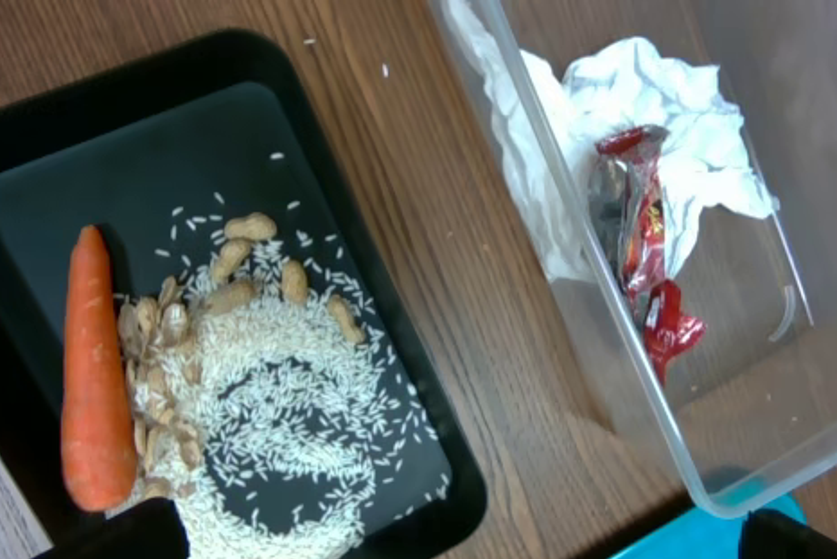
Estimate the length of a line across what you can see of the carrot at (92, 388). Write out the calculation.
Physical span ~ 12.9 cm
Edges: (79, 238), (103, 509)
Span in pixels = sqrt((103 - 79)**2 + (509 - 238)**2) = 272 px
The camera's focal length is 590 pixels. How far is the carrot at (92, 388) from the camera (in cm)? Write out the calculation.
Depth = focal length * physical span / span in pixels = 590 * 12.9 / 272 = 28.0 cm
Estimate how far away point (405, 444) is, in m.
0.330
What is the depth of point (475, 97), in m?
0.328
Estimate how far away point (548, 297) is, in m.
0.349
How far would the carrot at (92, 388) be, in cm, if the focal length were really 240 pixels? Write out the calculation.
Depth = focal length * physical span / span in pixels = 240 * 12.9 / 272 = 11.4 cm
